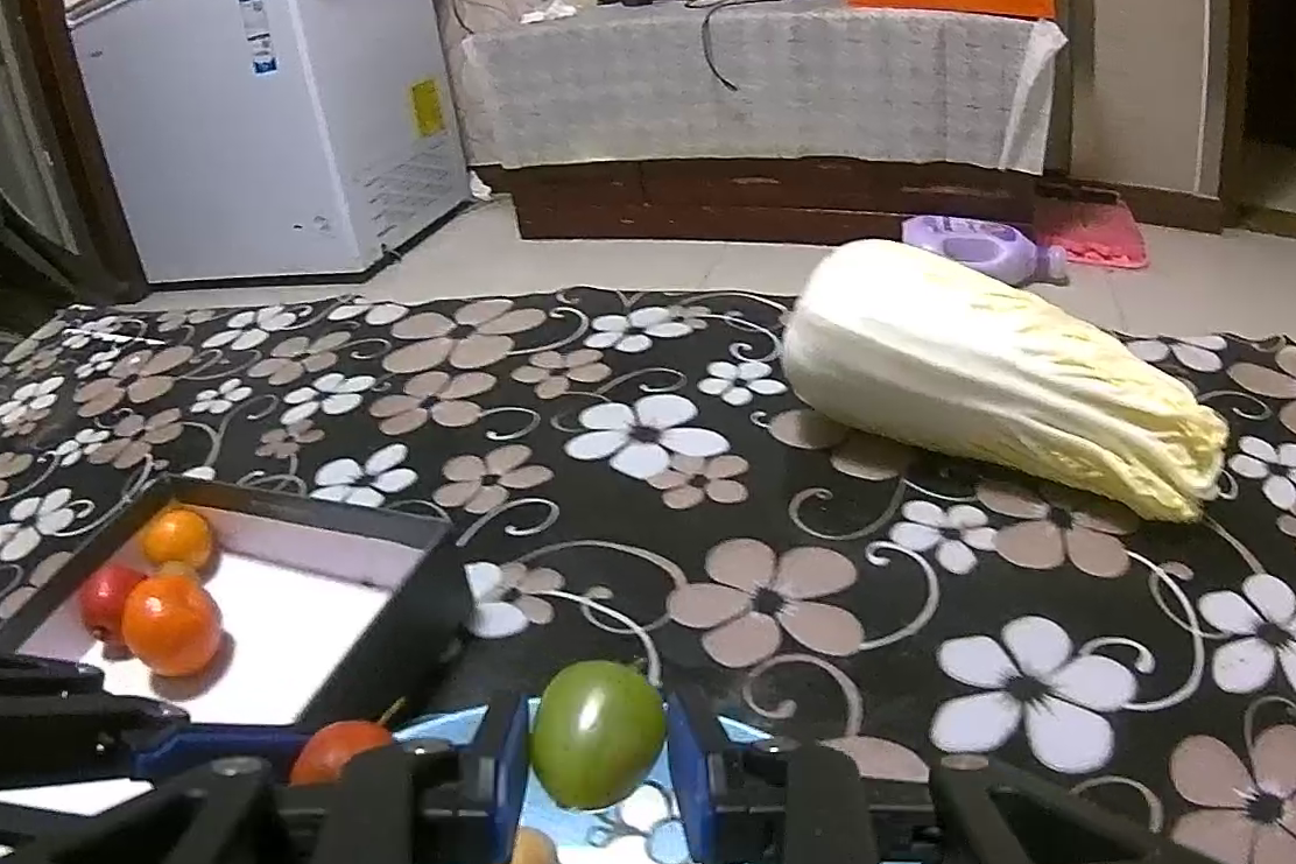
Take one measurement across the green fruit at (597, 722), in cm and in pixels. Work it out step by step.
Physical span ≈ 2.5 cm
Endpoints: (597, 661), (597, 809)
Span in pixels = 809 - 661 = 148 px
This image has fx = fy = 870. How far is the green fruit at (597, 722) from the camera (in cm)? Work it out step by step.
Depth = focal length · physical span / span in pixels = 870 · 2.5 / 148 = 14.7 cm
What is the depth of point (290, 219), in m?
1.892
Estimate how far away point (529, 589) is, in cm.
34.1
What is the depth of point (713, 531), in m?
0.355
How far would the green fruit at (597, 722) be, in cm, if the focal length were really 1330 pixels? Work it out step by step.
Depth = focal length · physical span / span in pixels = 1330 · 2.5 / 148 = 22.5 cm
